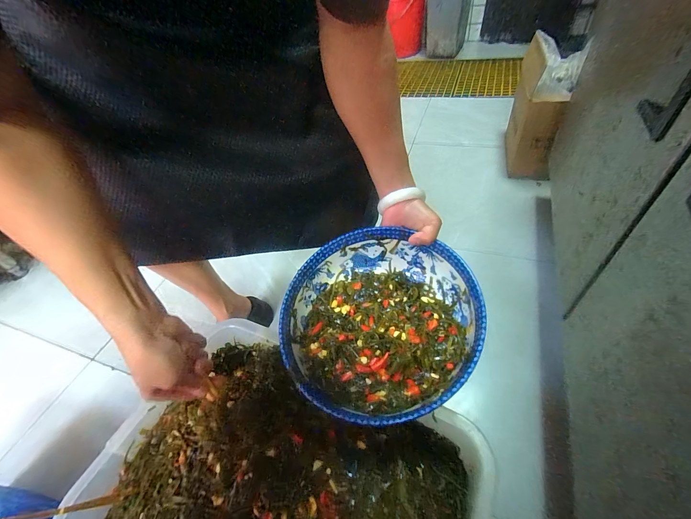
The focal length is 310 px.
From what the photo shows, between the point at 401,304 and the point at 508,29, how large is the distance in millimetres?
2306

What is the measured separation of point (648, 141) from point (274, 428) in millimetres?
593

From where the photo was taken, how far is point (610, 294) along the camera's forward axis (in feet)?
1.368

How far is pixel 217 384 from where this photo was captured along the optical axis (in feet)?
1.207

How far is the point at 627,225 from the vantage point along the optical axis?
41.7 cm

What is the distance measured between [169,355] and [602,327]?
533 millimetres

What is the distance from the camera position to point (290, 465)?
35.2cm

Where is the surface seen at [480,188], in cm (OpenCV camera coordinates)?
(54.7, -28.8, 125.0)

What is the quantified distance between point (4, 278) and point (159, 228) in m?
1.069

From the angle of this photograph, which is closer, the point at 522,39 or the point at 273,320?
the point at 273,320

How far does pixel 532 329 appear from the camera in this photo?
0.742 metres

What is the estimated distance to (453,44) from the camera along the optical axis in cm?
189.7

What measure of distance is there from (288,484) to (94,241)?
32.1cm

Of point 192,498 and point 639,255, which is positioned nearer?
point 192,498

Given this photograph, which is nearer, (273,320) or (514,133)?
(273,320)

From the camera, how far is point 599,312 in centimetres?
43.3

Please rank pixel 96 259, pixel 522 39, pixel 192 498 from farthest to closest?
1. pixel 522 39
2. pixel 192 498
3. pixel 96 259

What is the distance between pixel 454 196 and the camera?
1.325 metres

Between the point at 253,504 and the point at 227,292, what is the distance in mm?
462

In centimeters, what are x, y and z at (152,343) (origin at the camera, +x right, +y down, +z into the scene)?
(-18.8, 8.2, 30.2)

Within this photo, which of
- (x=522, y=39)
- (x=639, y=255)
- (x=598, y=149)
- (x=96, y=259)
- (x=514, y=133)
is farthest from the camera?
(x=522, y=39)

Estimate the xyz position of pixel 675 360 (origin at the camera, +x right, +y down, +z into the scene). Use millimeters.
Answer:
(297, 91, 278)

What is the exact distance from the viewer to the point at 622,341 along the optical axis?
369 millimetres
